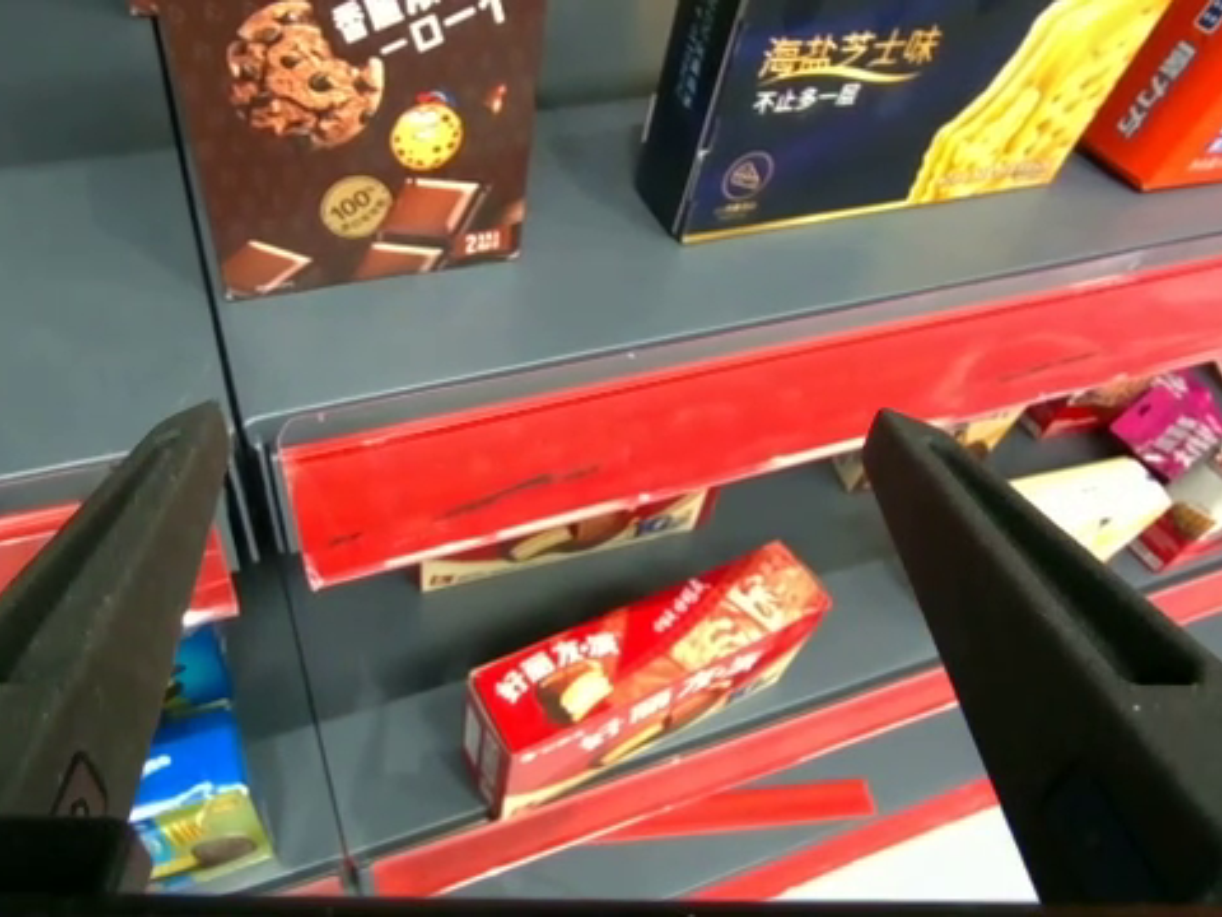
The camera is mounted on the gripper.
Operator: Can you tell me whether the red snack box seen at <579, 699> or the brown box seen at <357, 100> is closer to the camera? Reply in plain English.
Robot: Between the red snack box seen at <579, 699> and the brown box seen at <357, 100>, the one more in the foreground is the brown box.
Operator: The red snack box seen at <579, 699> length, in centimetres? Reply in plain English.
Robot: At its longest, the red snack box seen at <579, 699> measures roughly 23.8 centimeters.
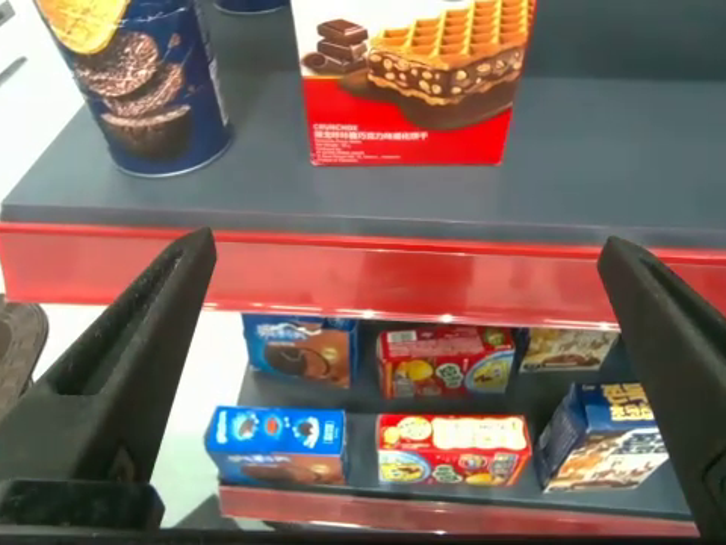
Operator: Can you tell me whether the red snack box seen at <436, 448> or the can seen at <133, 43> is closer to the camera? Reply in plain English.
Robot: Between the red snack box seen at <436, 448> and the can seen at <133, 43>, the one more in the foreground is the can.
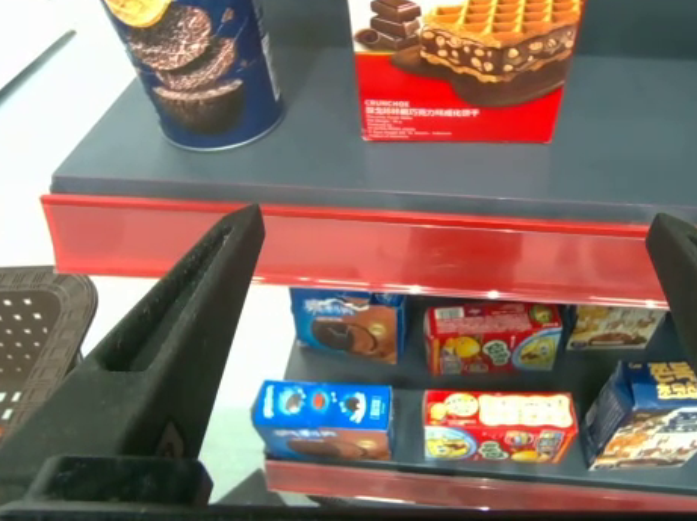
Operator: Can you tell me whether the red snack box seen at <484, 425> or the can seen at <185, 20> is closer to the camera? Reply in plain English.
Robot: Between the red snack box seen at <484, 425> and the can seen at <185, 20>, the one more in the foreground is the can.
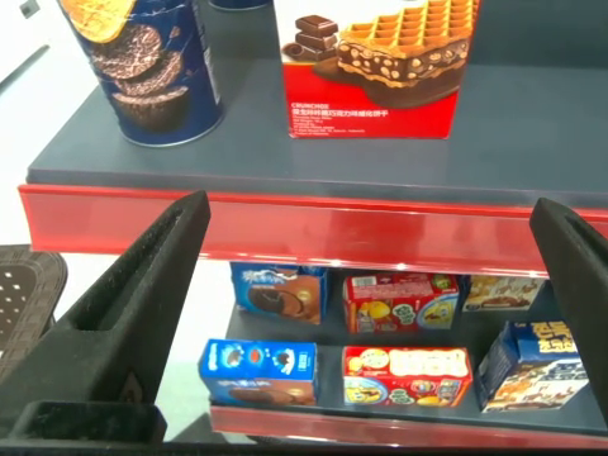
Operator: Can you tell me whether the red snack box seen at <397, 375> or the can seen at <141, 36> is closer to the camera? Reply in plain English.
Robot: Between the red snack box seen at <397, 375> and the can seen at <141, 36>, the one more in the foreground is the can.
